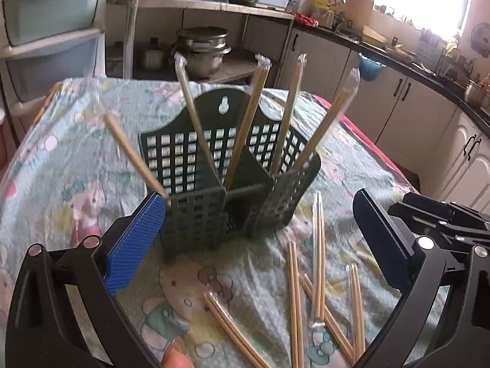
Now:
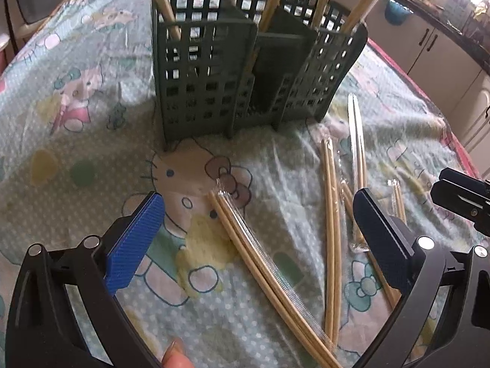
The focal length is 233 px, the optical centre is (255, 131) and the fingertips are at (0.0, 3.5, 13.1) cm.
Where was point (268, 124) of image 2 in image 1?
[244, 236]
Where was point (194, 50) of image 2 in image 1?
[181, 208]
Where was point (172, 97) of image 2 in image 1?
[168, 234]
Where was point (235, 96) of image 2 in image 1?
[215, 228]
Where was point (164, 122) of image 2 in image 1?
[163, 245]
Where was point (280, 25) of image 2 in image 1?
[244, 173]
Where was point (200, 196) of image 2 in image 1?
[196, 297]
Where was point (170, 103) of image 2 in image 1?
[168, 236]
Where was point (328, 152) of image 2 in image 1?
[292, 253]
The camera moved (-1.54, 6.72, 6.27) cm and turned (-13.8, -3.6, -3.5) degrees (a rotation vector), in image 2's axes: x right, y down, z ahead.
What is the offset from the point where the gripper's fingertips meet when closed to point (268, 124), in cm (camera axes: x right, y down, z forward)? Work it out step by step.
Match in image 1: (244, 236)
Lens distortion: too large to triangulate
Depth ≈ 22.4 cm
Right of the camera = (x - centre x) * depth / focal length = (268 - 255) * 22.4 / 233 = 1.2 cm
Down from the camera = (y - centre y) * depth / focal length = (124 - 131) * 22.4 / 233 = -0.7 cm
From the fingertips = (right, down, depth) - fingertips = (1.2, -0.7, 22.4) - (0.0, 3.5, 13.1) = (1.2, -4.2, 9.3) cm
Between the fingers? no
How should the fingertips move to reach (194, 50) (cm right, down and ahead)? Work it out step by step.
Match in image 1: (181, 208)
Lens distortion: too large to triangulate
Depth ≈ 13.7 cm
Right of the camera ≈ -3.8 cm
Down from the camera ≈ -5.1 cm
From the fingertips = (right, down, depth) - fingertips = (-3.8, -5.1, 13.7) - (0.0, 3.5, 13.1) = (-3.8, -8.6, 0.6) cm
Between the fingers? no
